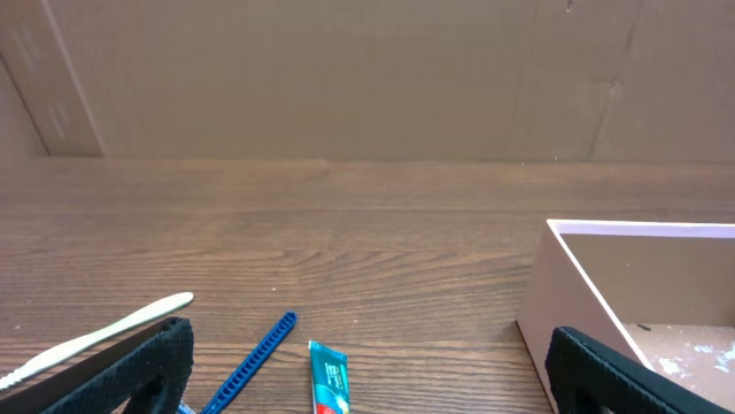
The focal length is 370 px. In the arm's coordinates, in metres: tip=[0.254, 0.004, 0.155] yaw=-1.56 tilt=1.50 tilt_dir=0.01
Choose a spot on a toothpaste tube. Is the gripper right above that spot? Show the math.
Toothpaste tube: pixel (330, 385)
Spot straight below the gripper: below the picture
Error right in the picture ~ -0.022 m
Error up in the picture ~ 0.088 m
Picture right, in the arm's axes = (cos(yaw), sin(yaw)) = (cos(-1.56), sin(-1.56)) = (0.011, -1.000)
Picture up, in the arm's axes = (-sin(yaw), cos(yaw)) = (1.000, 0.011)
Move = error right * picture right + error up * picture up = -0.022 * (0.011, -1.000) + 0.088 * (1.000, 0.011) = (0.088, 0.023) m
New position = tip + move = (0.254, 0.004) + (0.088, 0.023) = (0.342, 0.027) m
Distance to move = sqrt(0.088**2 + 0.023**2) = 0.091 m
Lined up (within 0.02 m)? 0.091 >= 0.02, so no
